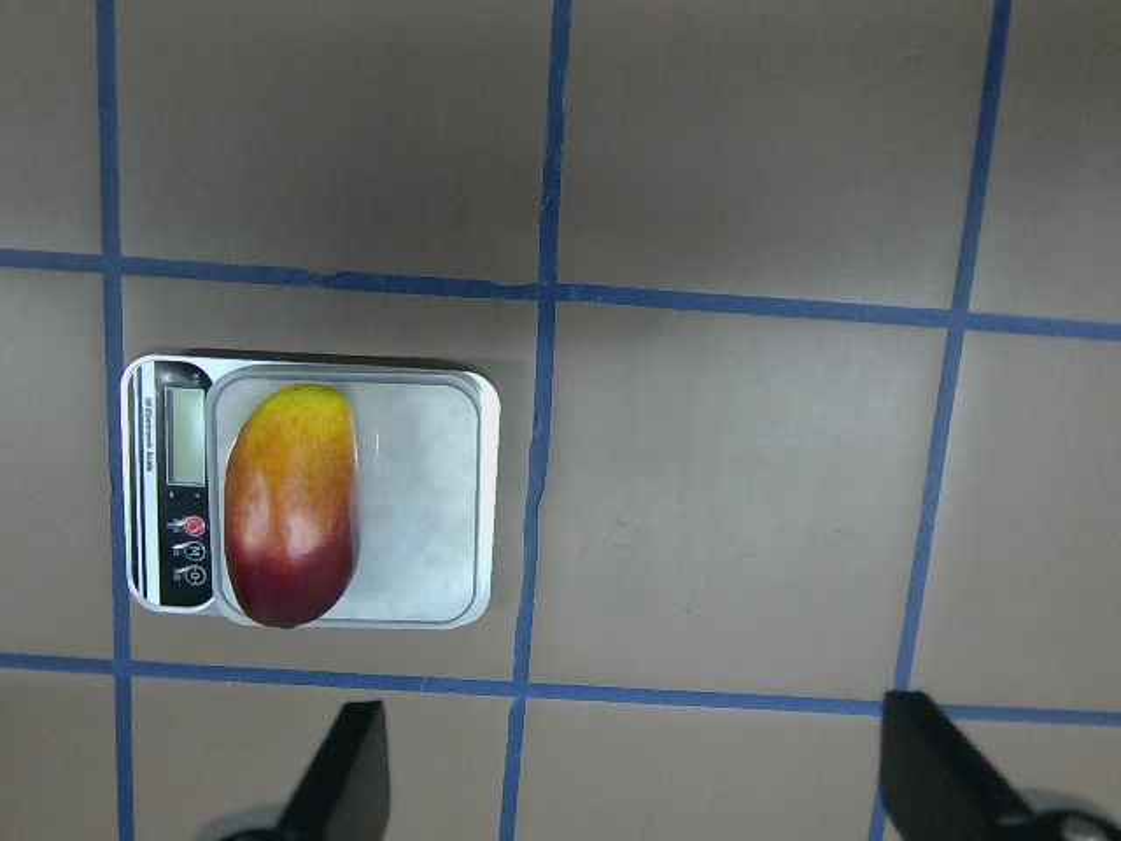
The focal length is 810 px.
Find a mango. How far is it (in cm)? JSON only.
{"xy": [289, 498], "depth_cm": 38.5}
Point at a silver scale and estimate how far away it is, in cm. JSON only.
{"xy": [426, 421], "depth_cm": 43.2}
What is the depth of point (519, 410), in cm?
47.0
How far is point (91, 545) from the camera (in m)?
0.476
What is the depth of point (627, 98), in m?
0.444
